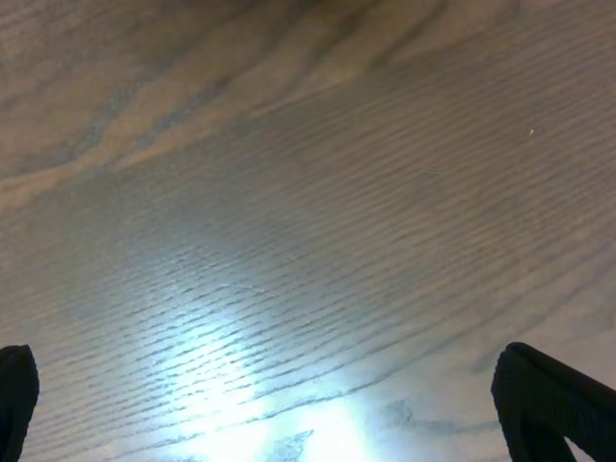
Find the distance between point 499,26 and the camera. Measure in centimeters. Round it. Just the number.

22

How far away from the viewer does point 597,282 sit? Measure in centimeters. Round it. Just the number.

25

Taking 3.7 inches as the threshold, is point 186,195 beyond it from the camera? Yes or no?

yes

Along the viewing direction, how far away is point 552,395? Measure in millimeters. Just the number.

78

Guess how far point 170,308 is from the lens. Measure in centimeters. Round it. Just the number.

23

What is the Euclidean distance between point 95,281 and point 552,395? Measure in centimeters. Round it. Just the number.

22

